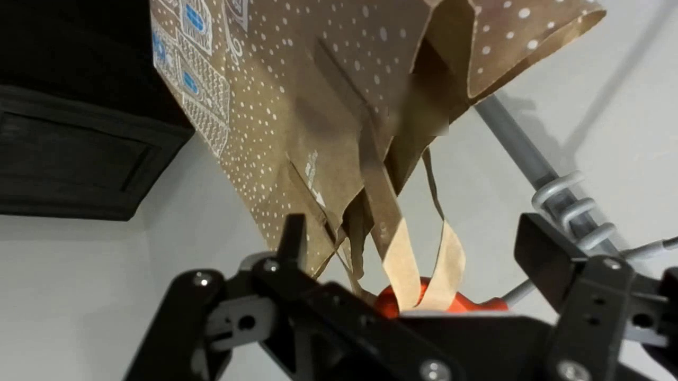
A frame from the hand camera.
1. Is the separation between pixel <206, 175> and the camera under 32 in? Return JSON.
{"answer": false}
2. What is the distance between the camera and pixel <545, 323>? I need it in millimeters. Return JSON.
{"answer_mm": 93}
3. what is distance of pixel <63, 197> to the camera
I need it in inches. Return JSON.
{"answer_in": 45}
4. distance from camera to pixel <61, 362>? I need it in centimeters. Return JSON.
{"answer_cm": 103}
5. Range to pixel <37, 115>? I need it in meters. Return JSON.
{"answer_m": 0.90}
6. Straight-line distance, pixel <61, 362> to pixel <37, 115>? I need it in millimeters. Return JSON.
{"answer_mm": 647}
